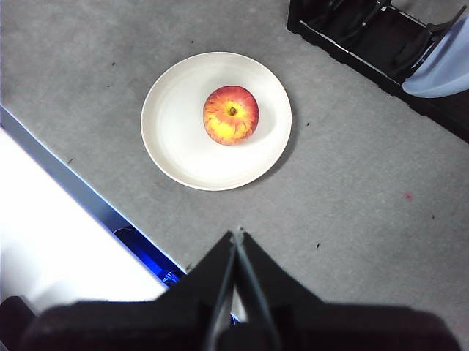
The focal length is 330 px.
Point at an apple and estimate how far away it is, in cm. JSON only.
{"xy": [231, 115], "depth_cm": 39.7}
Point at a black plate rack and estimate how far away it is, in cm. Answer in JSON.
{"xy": [366, 37], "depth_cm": 48.1}
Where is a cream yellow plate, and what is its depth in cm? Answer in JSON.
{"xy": [175, 145], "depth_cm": 45.2}
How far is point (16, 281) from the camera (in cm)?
41.1
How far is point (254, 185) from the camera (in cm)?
43.8
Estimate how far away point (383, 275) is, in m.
0.40
